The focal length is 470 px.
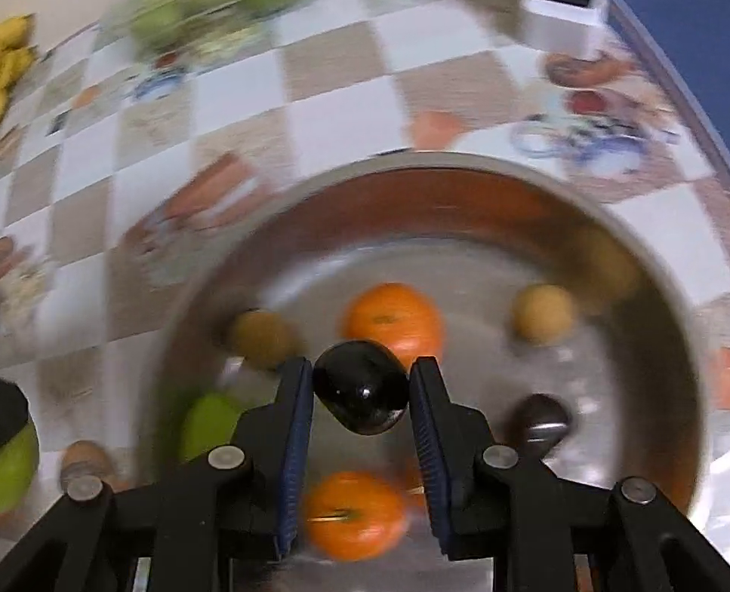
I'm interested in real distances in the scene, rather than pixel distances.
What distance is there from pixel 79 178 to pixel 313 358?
23.6 cm

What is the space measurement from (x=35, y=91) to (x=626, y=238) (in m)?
0.537

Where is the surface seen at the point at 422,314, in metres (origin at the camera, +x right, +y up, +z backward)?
(0.022, -0.007, -0.175)

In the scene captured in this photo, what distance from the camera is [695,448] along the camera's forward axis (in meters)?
0.134

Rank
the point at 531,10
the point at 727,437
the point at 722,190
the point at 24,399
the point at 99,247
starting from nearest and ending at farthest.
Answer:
the point at 24,399 < the point at 727,437 < the point at 722,190 < the point at 531,10 < the point at 99,247

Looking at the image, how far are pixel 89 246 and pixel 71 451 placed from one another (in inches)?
5.23

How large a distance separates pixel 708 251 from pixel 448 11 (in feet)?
0.727

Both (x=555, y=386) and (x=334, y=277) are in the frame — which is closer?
(x=555, y=386)

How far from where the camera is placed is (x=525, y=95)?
0.231m

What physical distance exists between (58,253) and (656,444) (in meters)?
0.362

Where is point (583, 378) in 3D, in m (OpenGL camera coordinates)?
(0.093, -0.036, -0.179)

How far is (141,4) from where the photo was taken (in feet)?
0.906

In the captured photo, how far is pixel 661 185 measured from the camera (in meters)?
0.197

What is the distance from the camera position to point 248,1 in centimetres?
28.4

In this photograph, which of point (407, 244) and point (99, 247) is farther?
point (99, 247)

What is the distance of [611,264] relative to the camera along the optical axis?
6.72 inches

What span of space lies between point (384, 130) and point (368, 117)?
0.015 metres

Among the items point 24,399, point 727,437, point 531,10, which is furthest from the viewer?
point 531,10

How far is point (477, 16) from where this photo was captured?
26.0 cm

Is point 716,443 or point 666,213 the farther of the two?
point 666,213

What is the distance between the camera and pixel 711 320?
0.171m

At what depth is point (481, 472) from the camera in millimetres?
79

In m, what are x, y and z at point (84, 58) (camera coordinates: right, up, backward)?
(-0.285, 0.233, -0.358)
